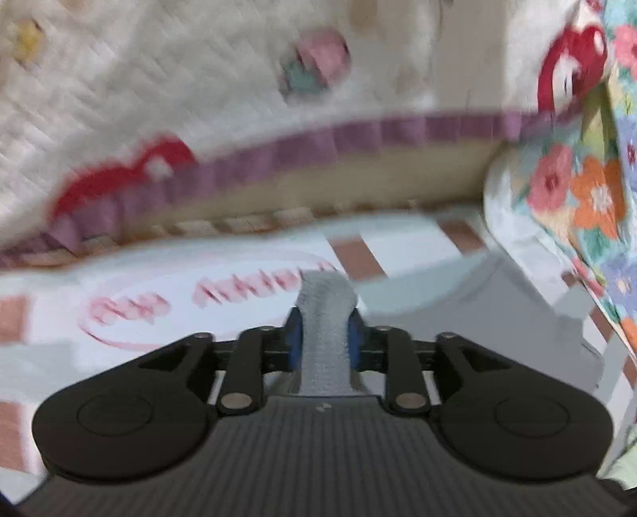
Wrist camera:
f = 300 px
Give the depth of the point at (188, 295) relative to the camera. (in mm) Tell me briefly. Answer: Looks like 264 mm.
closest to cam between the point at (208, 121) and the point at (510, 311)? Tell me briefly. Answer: The point at (208, 121), I think.
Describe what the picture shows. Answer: A black gripper holds a piece of grey fabric above a brown, white and grey checked cloth, with a white quilted cover with purple trim behind it and floral fabric to the right.
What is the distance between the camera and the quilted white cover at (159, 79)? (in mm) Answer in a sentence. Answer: It's about 196 mm away.
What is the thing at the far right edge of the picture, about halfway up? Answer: It is a piece of colourful fabric printed with flowers.
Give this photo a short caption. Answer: Gripper pinching grey cloth
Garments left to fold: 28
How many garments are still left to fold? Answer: There are 28 garments left to fold.
